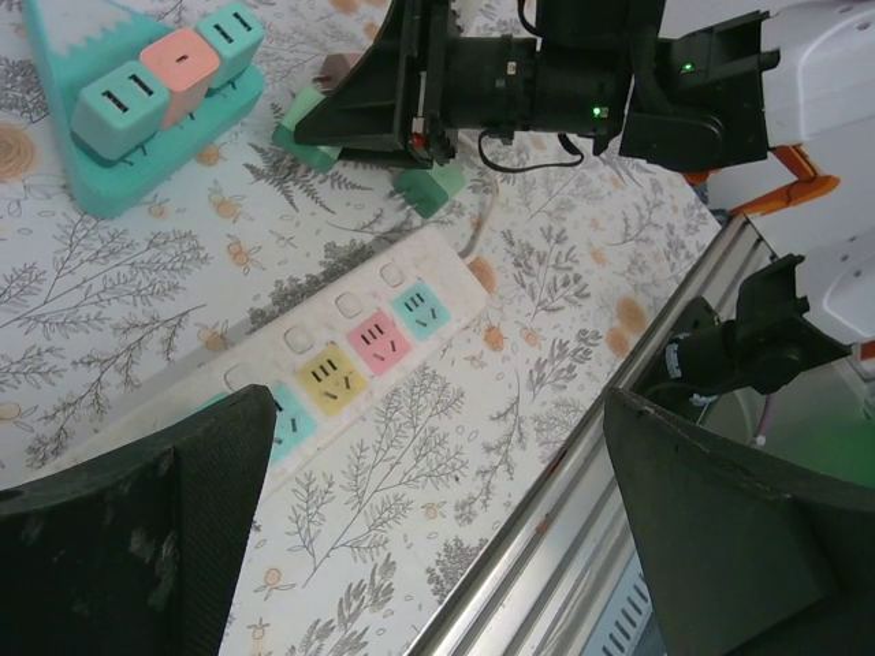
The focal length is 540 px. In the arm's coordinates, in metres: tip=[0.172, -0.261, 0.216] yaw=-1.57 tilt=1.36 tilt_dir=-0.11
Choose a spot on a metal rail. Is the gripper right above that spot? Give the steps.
Metal rail: pixel (574, 533)
Spot straight below the gripper: (275, 499)
Gap right in the image ≈ 0.227 m
Gap up in the image ≈ -0.006 m
Image right, in the arm's axes = (cos(yaw), sin(yaw)) = (cos(-1.57), sin(-1.57)) = (0.001, -1.000)
Image up, in the arm's axes = (-sin(yaw), cos(yaw)) = (1.000, 0.001)
Move = gap right × image right + gap up × image up = 0.227 × (0.001, -1.000) + (-0.006) × (1.000, 0.001) = (-0.006, -0.227) m
New position = tip + move = (0.172, -0.261) + (-0.006, -0.227) = (0.166, -0.488) m
Length of the move = √((-0.006)² + (-0.227)²) = 0.227 m
Lined up (within 0.02 m)? 0.227 ≥ 0.02, so no
